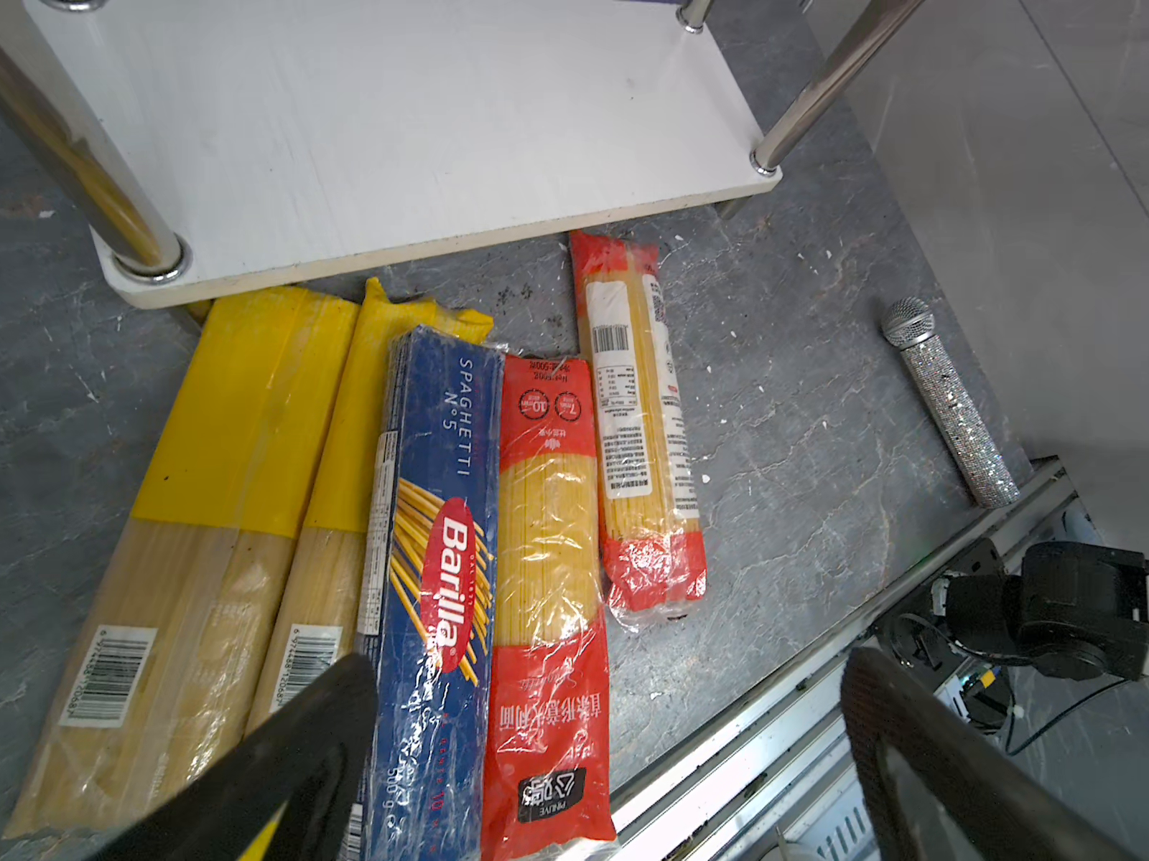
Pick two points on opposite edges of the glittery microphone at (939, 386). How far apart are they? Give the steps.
Actual span: about 23.4 cm
Edge pixels: (897, 302), (999, 506)
Apparent span = sqrt((999 - 897)^2 + (506 - 302)^2) = 228 px
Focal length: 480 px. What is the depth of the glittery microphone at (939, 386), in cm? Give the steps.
Distance = focal length * actual span / apparent span = 480 * 23.4 / 228 = 49.3 cm
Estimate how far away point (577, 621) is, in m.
0.304
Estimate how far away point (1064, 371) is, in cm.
60.2
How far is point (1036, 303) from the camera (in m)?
0.607
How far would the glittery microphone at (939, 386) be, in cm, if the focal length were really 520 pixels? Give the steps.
Distance = focal length * actual span / apparent span = 520 * 23.4 / 228 = 53.4 cm
